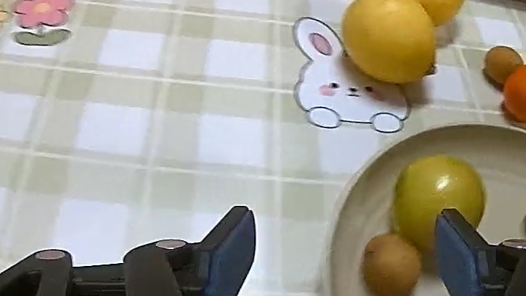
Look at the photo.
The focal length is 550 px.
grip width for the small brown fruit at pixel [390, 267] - 27 mm
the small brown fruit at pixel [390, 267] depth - 232 mm
